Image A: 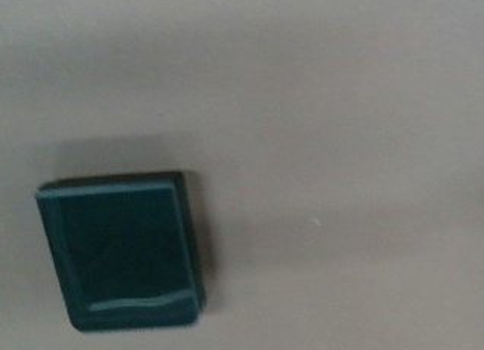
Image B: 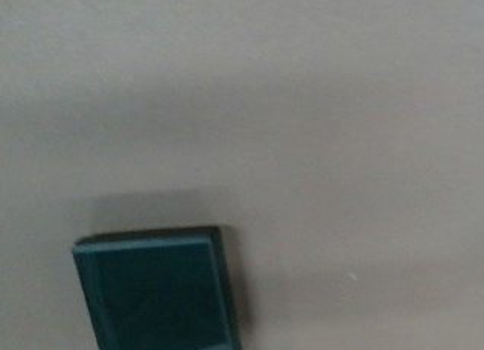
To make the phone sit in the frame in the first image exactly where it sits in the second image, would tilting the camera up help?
Yes
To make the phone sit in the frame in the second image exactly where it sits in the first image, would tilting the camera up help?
No
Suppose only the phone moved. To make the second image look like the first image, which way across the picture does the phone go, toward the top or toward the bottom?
Toward the top
